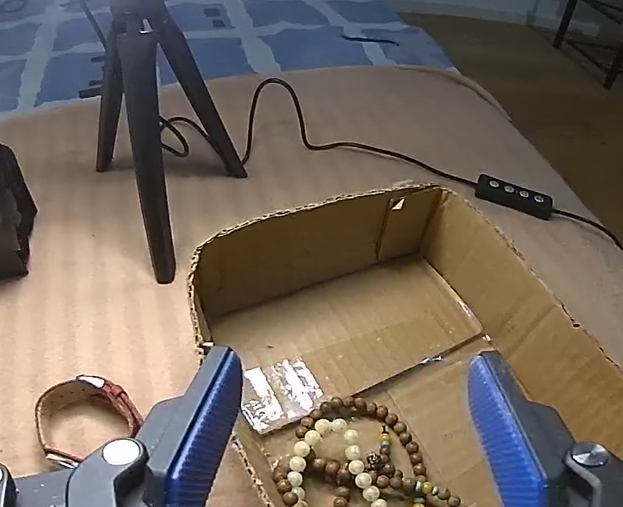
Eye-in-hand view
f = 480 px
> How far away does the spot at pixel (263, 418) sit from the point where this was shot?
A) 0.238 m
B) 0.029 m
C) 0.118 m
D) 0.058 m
A
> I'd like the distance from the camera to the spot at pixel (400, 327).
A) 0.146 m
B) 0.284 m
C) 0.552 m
B
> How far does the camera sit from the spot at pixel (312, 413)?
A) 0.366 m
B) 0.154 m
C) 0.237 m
C
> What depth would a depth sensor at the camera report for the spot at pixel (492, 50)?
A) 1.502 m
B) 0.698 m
A
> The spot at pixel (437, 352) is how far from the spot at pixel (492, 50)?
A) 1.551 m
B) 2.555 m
A
